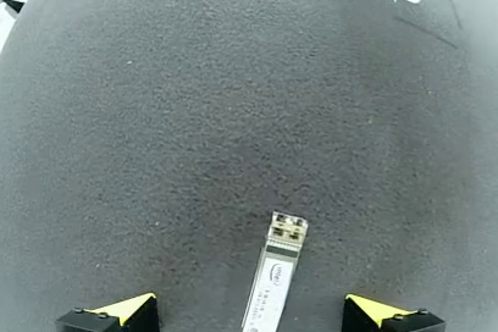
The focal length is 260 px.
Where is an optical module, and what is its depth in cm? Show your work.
Location: (272, 294)
Endpoints: (255, 275), (289, 285)
Size in pixels = √((289 - 255)² + (285 - 275)²) = 35 px
True size ≈ 1.4 cm
Depth = focal length · true size / size in pixels = 260 · 1.4 / 35 = 10.4 cm
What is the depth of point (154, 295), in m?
0.103
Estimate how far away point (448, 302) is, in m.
0.106
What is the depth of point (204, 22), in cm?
10.3
